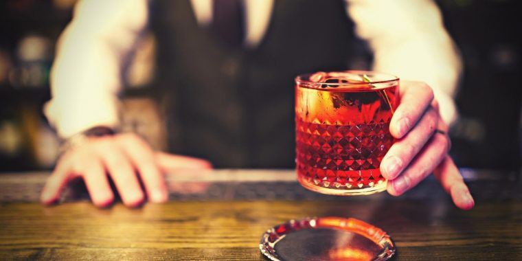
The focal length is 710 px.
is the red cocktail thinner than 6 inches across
Yep
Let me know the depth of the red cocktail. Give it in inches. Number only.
21.6
